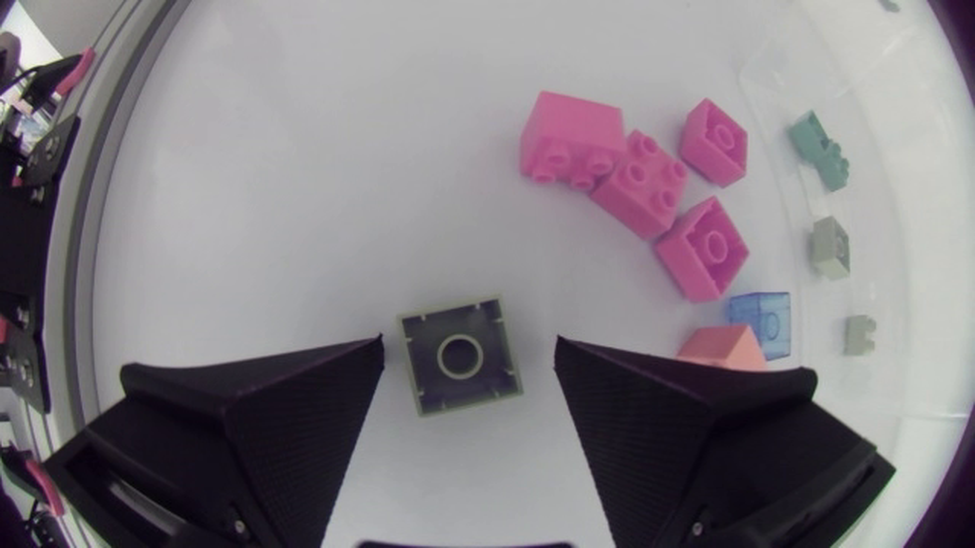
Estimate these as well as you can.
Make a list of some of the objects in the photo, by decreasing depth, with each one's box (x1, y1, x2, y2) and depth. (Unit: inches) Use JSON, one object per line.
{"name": "pink toy brick", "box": [679, 99, 748, 187], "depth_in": 4.9}
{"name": "pink toy brick", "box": [591, 131, 687, 239], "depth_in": 4.7}
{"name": "pink toy brick", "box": [655, 196, 750, 303], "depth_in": 4.6}
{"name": "pink toy brick", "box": [519, 91, 626, 190], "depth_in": 4.2}
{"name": "pink toy brick", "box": [676, 324, 766, 371], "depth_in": 3.9}

